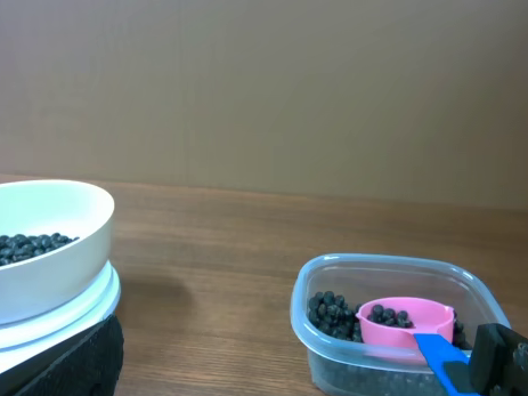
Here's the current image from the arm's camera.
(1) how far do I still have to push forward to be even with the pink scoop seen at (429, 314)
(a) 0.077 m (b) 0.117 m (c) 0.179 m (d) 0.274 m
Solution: c
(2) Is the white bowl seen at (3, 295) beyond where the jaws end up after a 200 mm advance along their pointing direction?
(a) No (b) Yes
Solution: a
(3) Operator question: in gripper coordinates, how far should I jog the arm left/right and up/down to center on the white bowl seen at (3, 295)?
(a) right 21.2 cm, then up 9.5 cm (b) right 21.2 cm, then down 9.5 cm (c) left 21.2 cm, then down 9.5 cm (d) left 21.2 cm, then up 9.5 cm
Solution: c
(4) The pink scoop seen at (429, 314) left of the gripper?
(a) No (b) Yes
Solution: a
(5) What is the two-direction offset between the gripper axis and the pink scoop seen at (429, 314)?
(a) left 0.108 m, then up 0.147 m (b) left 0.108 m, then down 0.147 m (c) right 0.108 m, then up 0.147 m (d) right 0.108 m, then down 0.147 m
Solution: d
